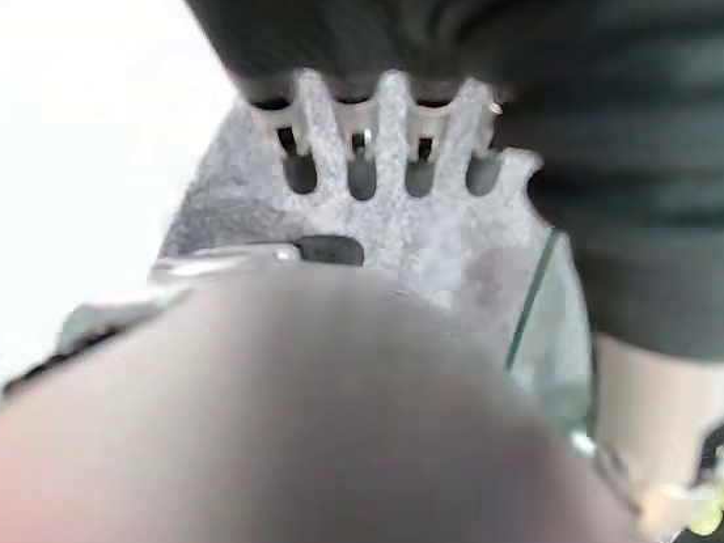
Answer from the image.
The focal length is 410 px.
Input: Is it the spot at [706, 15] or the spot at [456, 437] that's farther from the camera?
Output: The spot at [456, 437], it's more distant.
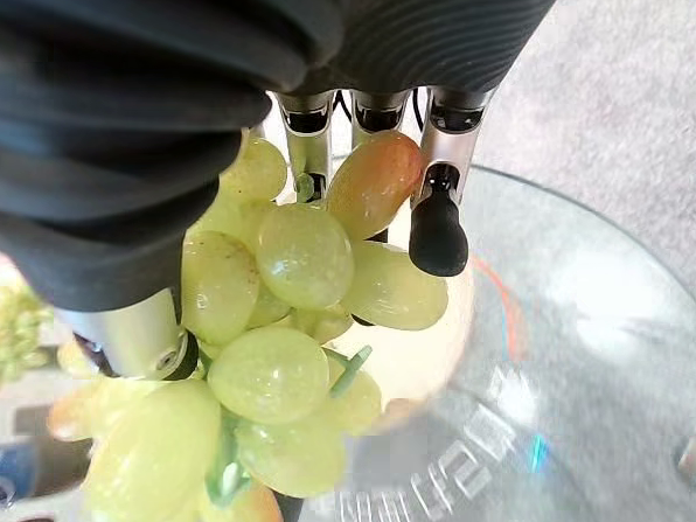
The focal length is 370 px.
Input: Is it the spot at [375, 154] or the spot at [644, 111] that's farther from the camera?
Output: The spot at [644, 111], it's more distant.
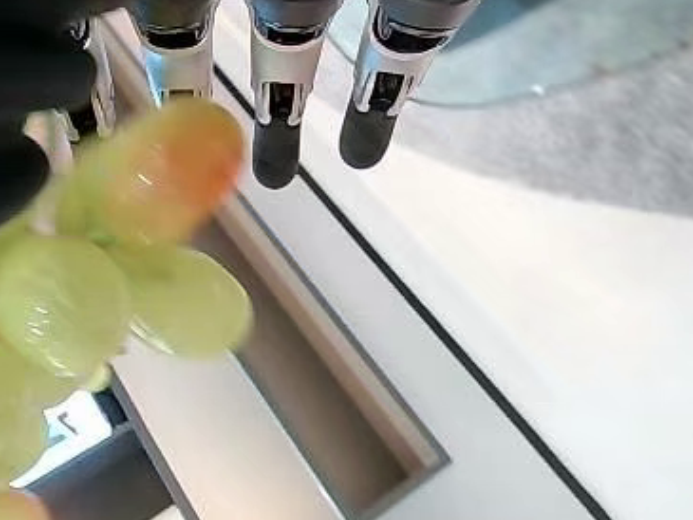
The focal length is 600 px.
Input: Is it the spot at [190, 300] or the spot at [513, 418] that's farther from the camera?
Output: The spot at [513, 418], it's more distant.
